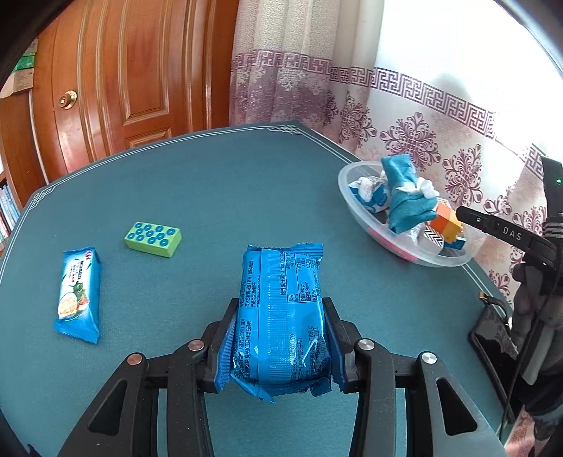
> What distance separates point (289, 200) from the camera in inches?
11.1 inches.
> What distance separates point (122, 113) from the camera in inches?
20.2 inches.
> What distance separates point (334, 114) from the camera in inches?
20.6 inches.
> What distance separates point (286, 313) from the camera in inches?
3.9 inches.
